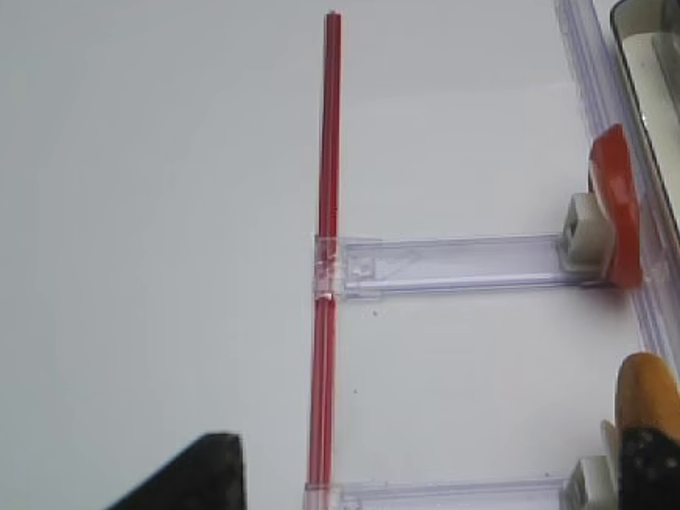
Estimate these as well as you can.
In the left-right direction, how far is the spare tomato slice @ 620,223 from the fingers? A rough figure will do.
right by 9 cm
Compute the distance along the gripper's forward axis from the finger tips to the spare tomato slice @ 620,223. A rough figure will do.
approximately 25 cm
